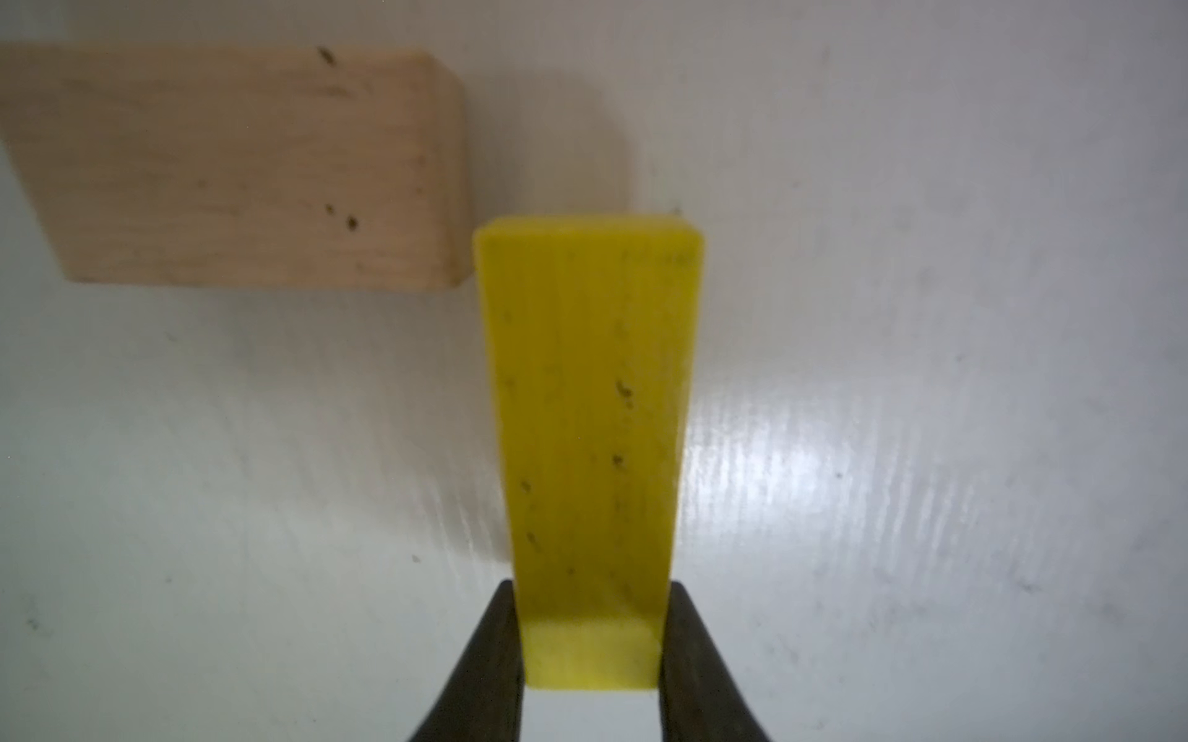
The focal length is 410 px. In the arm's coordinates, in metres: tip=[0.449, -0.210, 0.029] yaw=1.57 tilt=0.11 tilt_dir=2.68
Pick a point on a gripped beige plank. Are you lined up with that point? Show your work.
Gripped beige plank: at (208, 166)
Spot straight below the gripper: (591, 603)
Gap right in the picture ≈ -0.055 m
Gap up in the picture ≈ 0.086 m
Picture right, in the arm's axes = (cos(yaw), sin(yaw)) = (cos(1.57), sin(1.57)) = (0.001, 1.000)
Picture up, in the arm's axes = (-sin(yaw), cos(yaw)) = (-1.000, 0.001)
Move = gap right · picture right + gap up · picture up = -0.055 · (0.001, 1.000) + 0.086 · (-1.000, 0.001) = (-0.086, -0.055) m
Target = tip + move = (0.449, -0.210) + (-0.086, -0.055) = (0.363, -0.265) m
Length of the move = √((-0.086)² + (-0.055)²) = 0.102 m
Lined up (within 0.02 m)? 0.102 ≥ 0.02, so no
